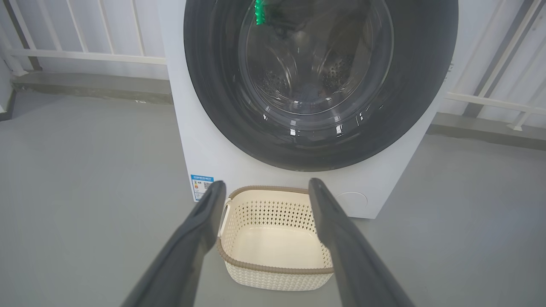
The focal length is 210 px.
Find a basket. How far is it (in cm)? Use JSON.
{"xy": [274, 253], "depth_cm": 54.0}
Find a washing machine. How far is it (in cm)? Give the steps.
Pixel: (312, 83)
Opposite edges: (175, 109), (436, 109)
Apparent span = 436 − 175 = 261 px
Real span ≈ 56.7 cm
Depth = focal length × real span ÷ apparent span = 210 × 56.7 ÷ 261 = 45.6 cm
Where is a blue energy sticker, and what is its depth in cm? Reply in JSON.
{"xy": [201, 181], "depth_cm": 58.3}
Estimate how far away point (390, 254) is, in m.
0.558
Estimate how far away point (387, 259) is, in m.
0.542
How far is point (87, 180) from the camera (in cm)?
66.7
